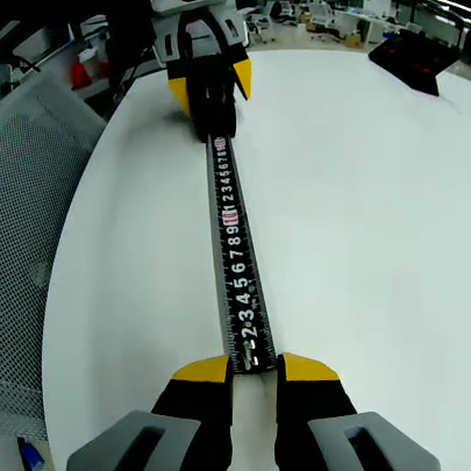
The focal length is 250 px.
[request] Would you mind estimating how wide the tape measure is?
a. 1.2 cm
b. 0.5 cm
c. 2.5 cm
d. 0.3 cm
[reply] c
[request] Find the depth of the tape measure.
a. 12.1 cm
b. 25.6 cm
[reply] a
